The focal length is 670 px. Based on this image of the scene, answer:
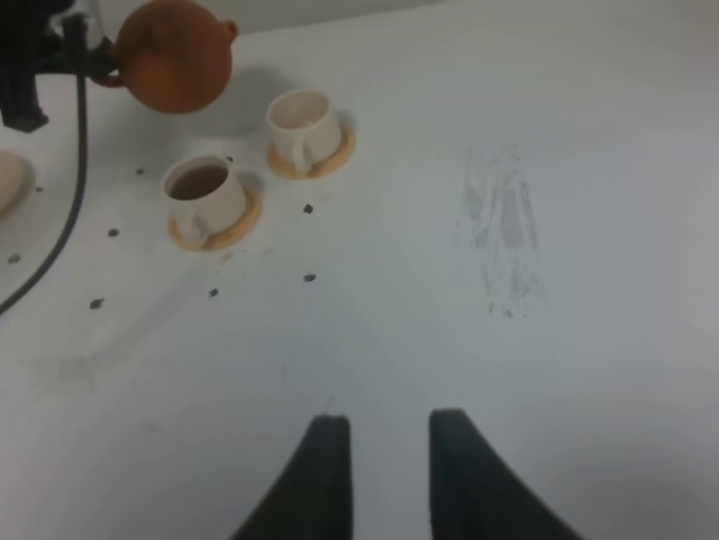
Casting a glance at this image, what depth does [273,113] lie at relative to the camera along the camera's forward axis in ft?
1.81

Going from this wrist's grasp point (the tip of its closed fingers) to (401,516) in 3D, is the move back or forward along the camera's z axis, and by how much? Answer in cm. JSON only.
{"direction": "forward", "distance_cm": 24.4}

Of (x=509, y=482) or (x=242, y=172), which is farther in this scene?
(x=242, y=172)

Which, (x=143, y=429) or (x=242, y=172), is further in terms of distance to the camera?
(x=242, y=172)

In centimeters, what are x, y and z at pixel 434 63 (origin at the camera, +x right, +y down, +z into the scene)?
(7.1, -19.4, 62.8)

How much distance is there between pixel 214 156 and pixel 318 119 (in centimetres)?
8.6

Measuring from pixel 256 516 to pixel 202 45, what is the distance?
43.3 cm

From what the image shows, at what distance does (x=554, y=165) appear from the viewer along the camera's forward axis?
513 millimetres

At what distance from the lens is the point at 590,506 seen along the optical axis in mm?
350

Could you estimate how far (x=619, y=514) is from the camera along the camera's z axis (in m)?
0.34

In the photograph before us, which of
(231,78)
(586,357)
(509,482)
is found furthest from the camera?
(231,78)

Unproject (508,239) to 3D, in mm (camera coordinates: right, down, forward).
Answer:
(106, -25, 475)

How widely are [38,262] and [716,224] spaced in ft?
1.65

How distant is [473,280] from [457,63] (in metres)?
0.26

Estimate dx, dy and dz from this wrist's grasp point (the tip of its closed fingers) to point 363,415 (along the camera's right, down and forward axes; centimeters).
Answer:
(-0.1, 5.4, 28.7)

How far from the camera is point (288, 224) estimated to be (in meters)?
0.53

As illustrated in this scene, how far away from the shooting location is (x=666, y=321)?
410 mm

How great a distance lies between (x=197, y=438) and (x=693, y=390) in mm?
290

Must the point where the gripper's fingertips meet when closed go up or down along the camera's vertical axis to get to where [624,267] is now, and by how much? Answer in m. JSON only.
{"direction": "up", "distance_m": 0.035}

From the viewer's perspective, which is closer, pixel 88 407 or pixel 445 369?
pixel 445 369

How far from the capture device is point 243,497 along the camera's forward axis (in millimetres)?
387

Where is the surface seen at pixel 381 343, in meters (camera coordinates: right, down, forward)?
(0.016, 0.045, 0.437)

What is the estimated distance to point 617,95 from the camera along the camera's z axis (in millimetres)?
551

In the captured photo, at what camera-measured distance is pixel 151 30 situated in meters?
0.45

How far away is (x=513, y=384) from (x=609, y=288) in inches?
3.65

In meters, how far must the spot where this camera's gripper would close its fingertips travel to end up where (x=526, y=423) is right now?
0.28

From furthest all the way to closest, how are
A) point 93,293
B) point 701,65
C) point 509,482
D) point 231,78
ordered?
point 231,78, point 701,65, point 93,293, point 509,482
